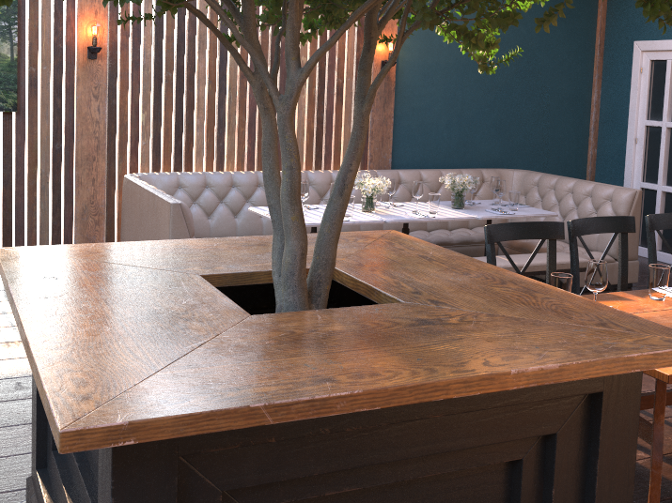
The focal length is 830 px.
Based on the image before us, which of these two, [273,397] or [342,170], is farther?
[342,170]

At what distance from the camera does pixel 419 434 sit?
87.6 inches

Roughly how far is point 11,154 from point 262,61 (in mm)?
4437

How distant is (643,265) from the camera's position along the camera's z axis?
8.36m

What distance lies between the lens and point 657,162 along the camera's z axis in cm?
852

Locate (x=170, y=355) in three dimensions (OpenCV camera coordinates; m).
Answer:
(-0.41, 0.25, 2.08)

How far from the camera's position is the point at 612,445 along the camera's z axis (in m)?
2.49

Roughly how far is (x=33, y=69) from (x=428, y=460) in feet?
17.4

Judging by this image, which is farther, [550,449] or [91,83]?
[91,83]

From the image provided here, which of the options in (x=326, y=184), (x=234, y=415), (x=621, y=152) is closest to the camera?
(x=234, y=415)

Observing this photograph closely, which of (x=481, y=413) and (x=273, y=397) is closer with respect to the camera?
(x=273, y=397)

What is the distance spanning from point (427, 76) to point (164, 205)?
358 centimetres

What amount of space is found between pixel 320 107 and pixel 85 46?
7.20 feet

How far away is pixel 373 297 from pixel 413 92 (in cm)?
552

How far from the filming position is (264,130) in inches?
110

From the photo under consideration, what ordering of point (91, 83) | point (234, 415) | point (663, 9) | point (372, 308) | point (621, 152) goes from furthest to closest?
point (621, 152) > point (91, 83) > point (372, 308) > point (663, 9) > point (234, 415)

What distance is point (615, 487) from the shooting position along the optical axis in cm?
252

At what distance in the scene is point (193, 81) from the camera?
7028mm

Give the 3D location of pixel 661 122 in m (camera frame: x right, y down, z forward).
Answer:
(3.25, -1.30, 8.39)

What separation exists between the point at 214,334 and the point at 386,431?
0.51 m

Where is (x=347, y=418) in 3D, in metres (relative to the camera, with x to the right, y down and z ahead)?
(0.03, 0.40, 2.07)

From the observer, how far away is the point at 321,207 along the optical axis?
21.8 feet

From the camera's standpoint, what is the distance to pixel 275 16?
335 centimetres
